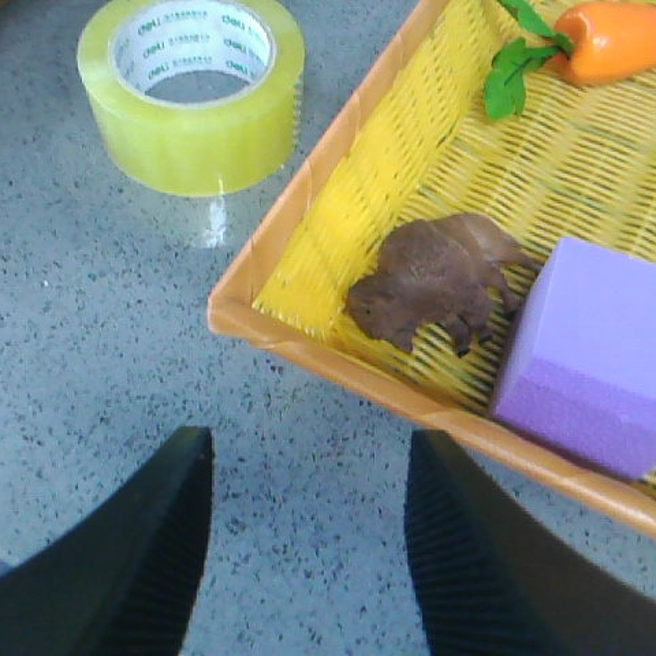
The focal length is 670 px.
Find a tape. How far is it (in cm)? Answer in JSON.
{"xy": [213, 146], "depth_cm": 31.7}
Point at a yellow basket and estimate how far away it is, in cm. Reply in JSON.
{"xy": [636, 167], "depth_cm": 34.7}
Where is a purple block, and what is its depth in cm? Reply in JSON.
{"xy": [608, 379], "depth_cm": 22.3}
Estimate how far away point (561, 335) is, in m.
0.23
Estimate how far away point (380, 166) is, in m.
0.30
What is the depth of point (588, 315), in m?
0.24
